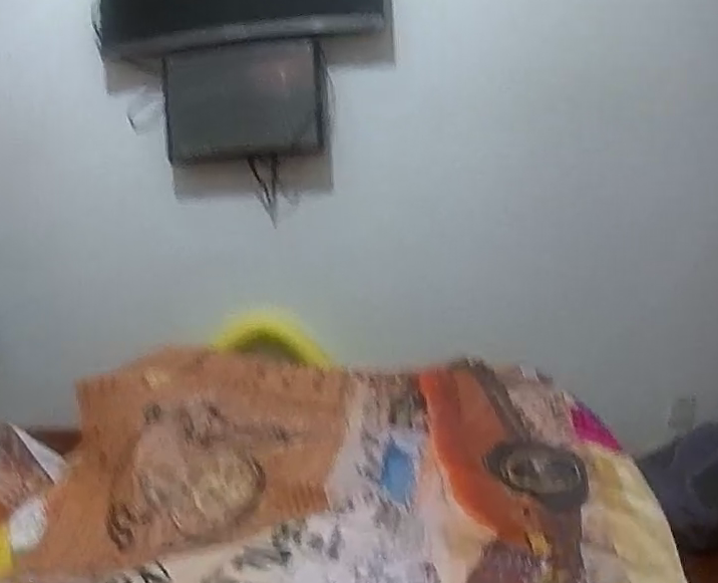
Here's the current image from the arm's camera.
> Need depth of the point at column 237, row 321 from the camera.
1.640m
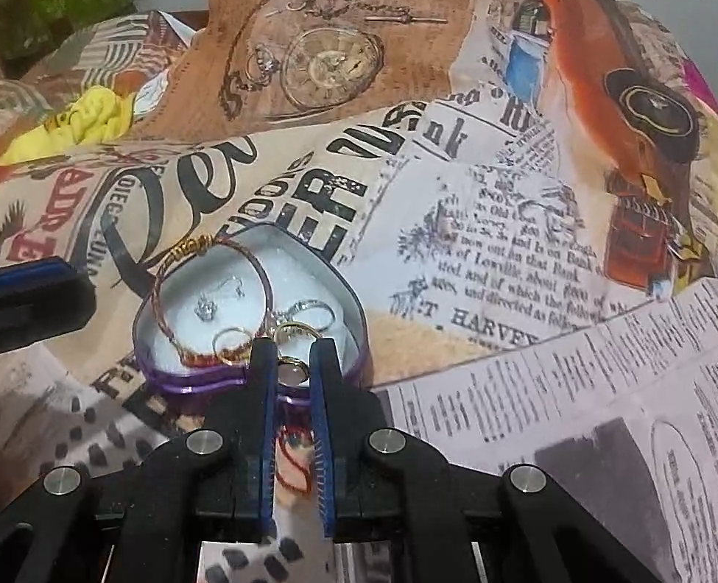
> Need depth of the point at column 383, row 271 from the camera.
0.249m
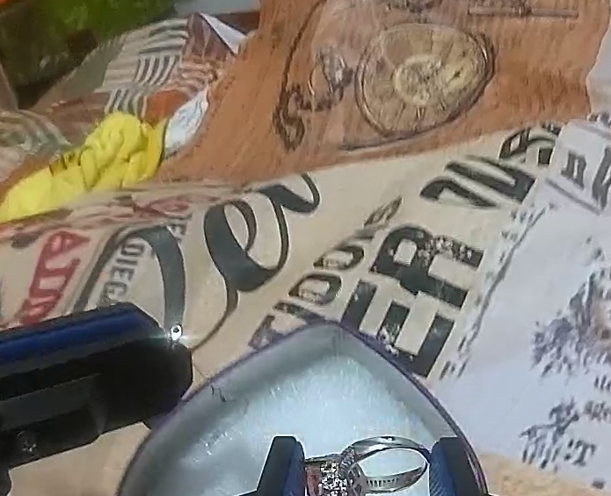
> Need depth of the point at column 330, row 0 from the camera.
0.503m
